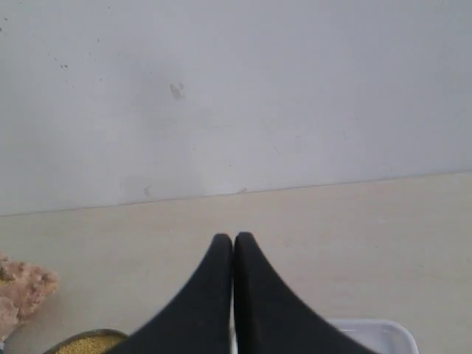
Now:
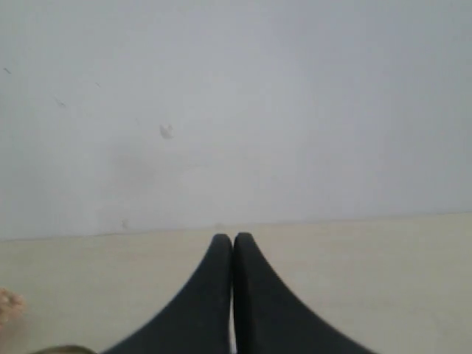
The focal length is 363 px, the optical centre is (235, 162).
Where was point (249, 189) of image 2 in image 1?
[272, 149]
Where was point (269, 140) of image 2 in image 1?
[291, 96]
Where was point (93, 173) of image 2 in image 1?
[109, 143]
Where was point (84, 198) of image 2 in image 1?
[104, 168]
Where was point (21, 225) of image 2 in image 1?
[46, 199]
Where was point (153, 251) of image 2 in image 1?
[178, 218]
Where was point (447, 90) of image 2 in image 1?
out of view
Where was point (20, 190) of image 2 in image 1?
[39, 165]
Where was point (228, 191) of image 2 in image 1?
[251, 153]
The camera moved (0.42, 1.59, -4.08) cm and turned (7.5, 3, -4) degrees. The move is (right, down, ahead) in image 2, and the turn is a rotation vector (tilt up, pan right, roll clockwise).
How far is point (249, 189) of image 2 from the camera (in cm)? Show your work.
Match in image 1: (272, 149)
Lens distortion: small
Without the rotation = (272, 149) rotated by (-7.5, -3, 4) degrees = (252, 199)
Parallax in y = 199 - 189 = 10 px
Pixels from centre = 199 - 162 = 37 px
Depth = (focal length · move down - pixels from centre · move ahead) / parallax = (363 · 1.59 - 37 · (-4.08)) / 10 = (577.17 - (-150.96)) / 10 = 728.13 / 10 = 72.8 cm
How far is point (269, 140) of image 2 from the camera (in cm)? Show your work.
Match in image 1: (291, 96)
Lens distortion: small
Without the rotation = (291, 96) rotated by (-7.5, -3, 4) degrees = (274, 148)
Parallax in y = 148 - 140 = 8 px, too small to triangulate
Estimated depth ≈ 69.5 cm
